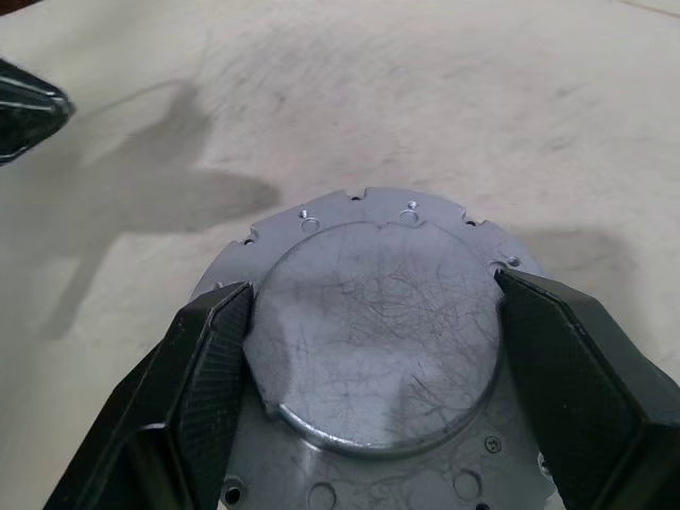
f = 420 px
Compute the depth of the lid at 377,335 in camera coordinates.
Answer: Roughly 0.092 m.
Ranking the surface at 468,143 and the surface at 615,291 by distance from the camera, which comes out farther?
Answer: The surface at 468,143 is the more distant one.
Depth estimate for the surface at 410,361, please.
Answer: Roughly 0.087 m.
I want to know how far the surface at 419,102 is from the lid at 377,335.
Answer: Roughly 0.160 m in a straight line.
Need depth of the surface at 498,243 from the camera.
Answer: I'd estimate 0.110 m.
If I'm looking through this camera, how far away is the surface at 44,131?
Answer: Roughly 0.104 m from the viewpoint.
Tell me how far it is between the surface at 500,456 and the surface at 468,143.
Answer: They're about 0.145 m apart.
